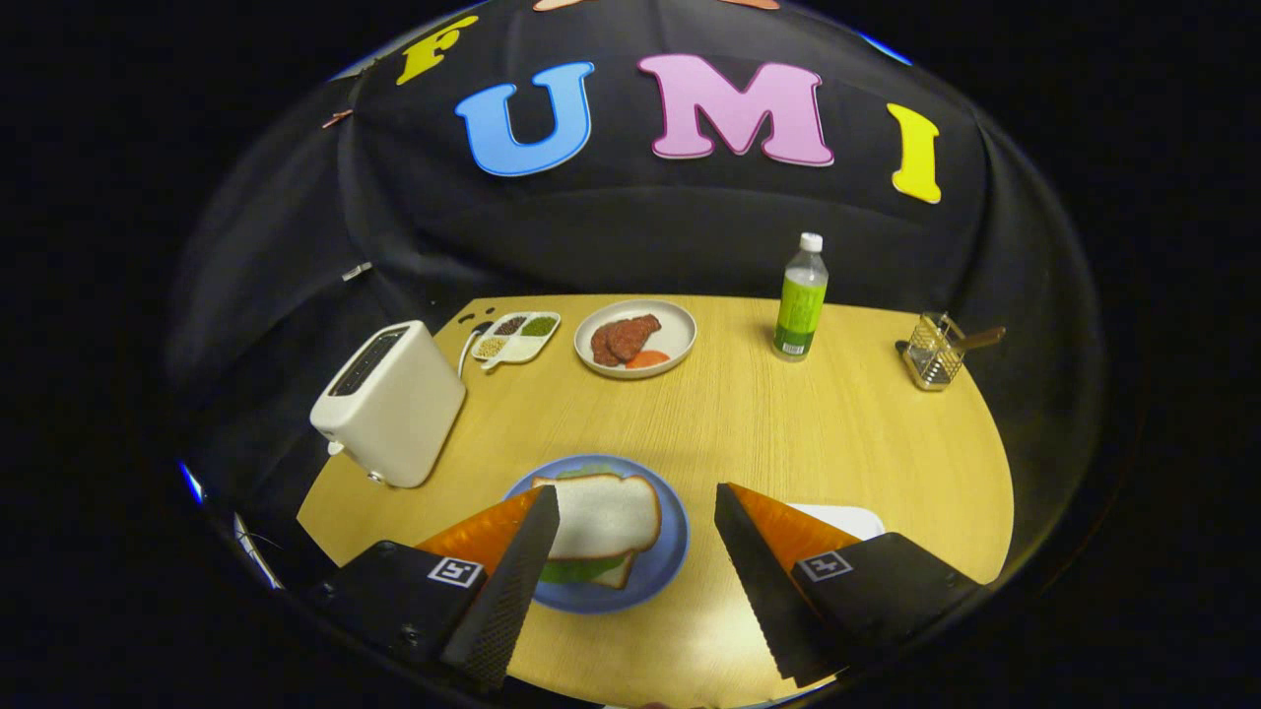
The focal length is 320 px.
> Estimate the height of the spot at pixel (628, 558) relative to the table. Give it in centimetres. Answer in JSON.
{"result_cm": 1.9}
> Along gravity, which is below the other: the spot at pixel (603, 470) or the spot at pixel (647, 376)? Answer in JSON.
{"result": "spot at pixel (647, 376)"}
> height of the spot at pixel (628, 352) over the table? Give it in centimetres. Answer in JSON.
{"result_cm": 1.8}
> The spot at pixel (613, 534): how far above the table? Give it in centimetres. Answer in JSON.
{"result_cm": 2.6}
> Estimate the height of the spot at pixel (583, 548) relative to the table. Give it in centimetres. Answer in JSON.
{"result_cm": 2.4}
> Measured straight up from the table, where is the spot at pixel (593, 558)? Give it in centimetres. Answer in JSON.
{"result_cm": 2.1}
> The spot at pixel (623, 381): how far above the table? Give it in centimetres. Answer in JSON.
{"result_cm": 0.0}
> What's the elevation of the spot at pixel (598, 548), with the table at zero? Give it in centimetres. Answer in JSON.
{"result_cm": 2.4}
